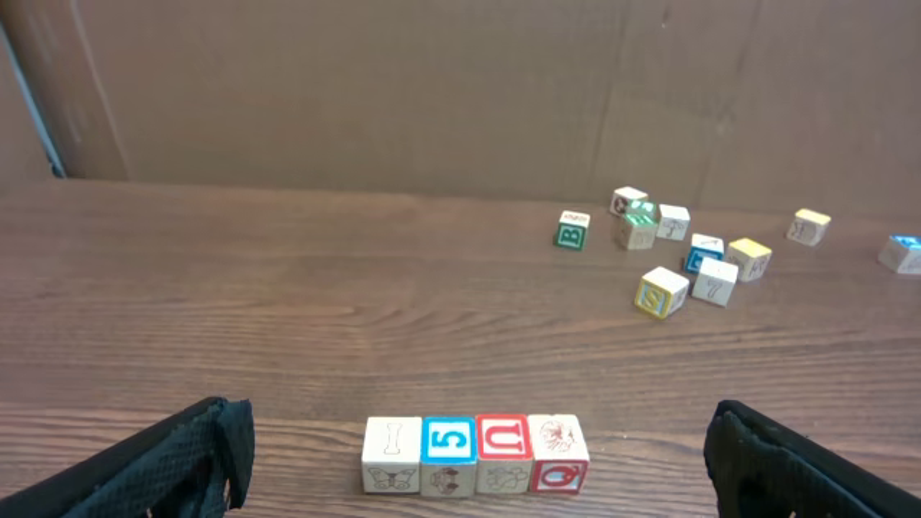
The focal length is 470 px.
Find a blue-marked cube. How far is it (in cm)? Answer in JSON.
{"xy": [449, 432], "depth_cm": 25.7}
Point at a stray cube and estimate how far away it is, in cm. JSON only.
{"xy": [557, 439], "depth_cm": 25.7}
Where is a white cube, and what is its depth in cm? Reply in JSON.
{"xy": [672, 215], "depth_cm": 52.8}
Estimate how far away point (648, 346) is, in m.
0.375
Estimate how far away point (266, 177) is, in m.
0.640
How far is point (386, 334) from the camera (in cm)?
37.2
